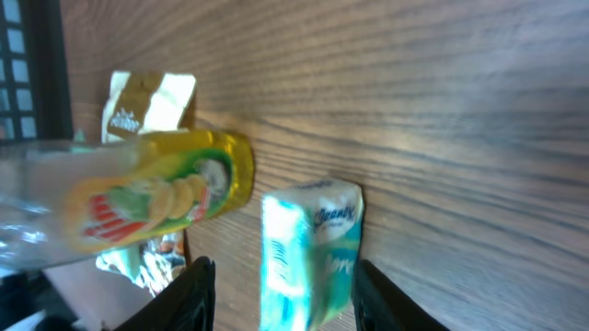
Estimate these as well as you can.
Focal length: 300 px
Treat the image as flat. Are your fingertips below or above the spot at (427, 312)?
above
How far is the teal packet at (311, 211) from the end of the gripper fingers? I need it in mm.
36 mm
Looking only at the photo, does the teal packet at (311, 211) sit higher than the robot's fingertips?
yes
